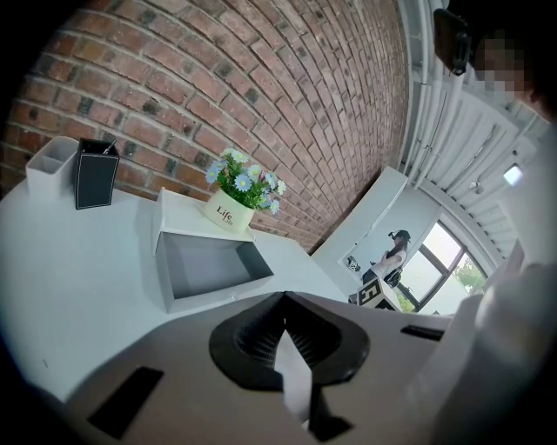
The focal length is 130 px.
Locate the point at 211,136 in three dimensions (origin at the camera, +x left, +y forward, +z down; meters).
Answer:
(0.191, 0.298, -0.249)

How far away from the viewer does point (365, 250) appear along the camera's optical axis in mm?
1684

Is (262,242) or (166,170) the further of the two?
(262,242)

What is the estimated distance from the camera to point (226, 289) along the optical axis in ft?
0.653

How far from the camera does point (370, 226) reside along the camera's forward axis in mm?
1137

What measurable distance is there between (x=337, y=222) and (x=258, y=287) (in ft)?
4.248

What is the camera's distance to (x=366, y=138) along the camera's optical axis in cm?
70.2

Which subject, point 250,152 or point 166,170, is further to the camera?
point 250,152

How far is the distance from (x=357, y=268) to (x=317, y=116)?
1505 mm

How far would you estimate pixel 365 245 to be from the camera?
1.702 metres

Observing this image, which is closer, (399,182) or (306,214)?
(306,214)

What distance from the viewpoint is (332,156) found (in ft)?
2.094

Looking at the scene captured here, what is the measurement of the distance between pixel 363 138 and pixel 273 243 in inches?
34.74

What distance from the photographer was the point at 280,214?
0.716 meters

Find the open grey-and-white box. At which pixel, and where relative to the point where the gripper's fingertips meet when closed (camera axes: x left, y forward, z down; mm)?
(209,265), offset (169, 161, 39)

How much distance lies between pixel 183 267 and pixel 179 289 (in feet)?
0.167

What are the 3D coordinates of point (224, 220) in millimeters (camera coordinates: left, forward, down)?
(133, 300, -12)

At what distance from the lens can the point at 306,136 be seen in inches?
18.71
